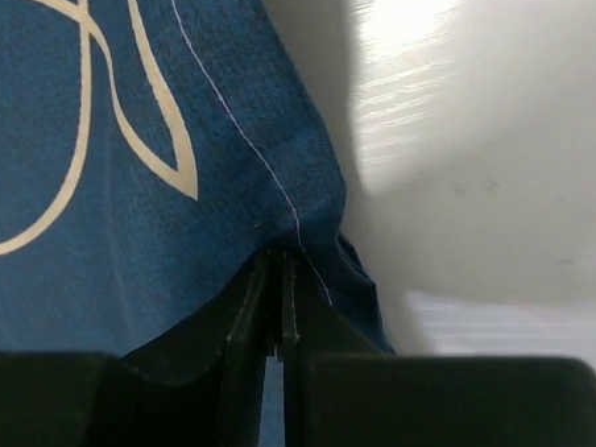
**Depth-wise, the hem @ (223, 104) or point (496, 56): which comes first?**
point (496, 56)

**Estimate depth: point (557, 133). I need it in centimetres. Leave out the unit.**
9.9

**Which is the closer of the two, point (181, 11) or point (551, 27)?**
point (551, 27)

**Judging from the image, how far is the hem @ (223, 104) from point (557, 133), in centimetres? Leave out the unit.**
7.3

